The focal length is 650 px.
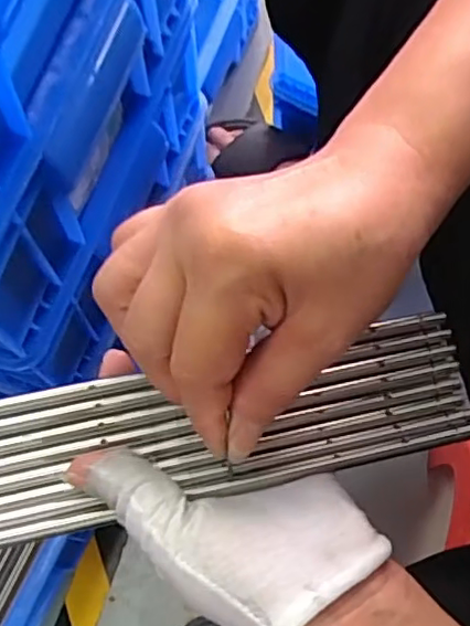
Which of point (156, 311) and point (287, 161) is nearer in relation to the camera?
point (156, 311)

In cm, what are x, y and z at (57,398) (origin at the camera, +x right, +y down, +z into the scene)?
(-7.5, 3.8, 27.6)

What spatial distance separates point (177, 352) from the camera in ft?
0.739

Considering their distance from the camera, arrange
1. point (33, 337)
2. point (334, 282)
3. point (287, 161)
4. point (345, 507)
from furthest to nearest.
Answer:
point (287, 161)
point (33, 337)
point (345, 507)
point (334, 282)

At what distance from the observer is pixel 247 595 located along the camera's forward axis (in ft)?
0.704

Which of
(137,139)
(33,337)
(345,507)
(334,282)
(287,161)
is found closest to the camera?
(334,282)

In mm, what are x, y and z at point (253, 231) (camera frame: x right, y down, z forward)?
(6, -23, 216)

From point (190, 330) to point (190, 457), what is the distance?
0.078m

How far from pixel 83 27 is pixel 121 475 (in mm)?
249

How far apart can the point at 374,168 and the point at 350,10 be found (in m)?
0.233

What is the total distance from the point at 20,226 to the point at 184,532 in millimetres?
210

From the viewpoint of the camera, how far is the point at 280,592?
216 millimetres

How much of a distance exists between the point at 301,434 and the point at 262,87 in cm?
66.1

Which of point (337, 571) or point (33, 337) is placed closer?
point (337, 571)

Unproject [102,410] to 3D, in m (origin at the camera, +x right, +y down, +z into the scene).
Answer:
(-0.057, 0.043, 0.276)

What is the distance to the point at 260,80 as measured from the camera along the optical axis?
86.1cm

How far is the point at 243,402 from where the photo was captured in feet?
0.789

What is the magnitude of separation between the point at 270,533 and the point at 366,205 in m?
0.119

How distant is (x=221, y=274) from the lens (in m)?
0.213

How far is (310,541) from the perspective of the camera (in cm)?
23.2

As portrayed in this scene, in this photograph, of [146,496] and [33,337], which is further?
[33,337]

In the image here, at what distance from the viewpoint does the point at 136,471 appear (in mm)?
243

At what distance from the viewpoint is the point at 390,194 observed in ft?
0.741
